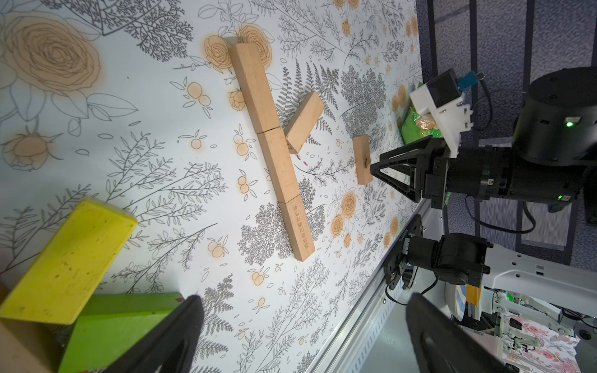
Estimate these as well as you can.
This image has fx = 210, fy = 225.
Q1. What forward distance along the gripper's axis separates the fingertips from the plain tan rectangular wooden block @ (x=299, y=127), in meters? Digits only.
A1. 0.181

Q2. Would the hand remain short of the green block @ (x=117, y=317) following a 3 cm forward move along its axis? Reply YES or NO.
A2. NO

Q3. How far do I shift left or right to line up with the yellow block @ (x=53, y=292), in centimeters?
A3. left 12.9

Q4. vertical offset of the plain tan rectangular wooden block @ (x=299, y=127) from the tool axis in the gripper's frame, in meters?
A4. up 0.035

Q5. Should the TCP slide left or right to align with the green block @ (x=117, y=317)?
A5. left

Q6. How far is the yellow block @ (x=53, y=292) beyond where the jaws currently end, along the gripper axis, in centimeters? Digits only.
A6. 1.1

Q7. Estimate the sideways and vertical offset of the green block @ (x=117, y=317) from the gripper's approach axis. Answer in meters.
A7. left 0.112, then down 0.037

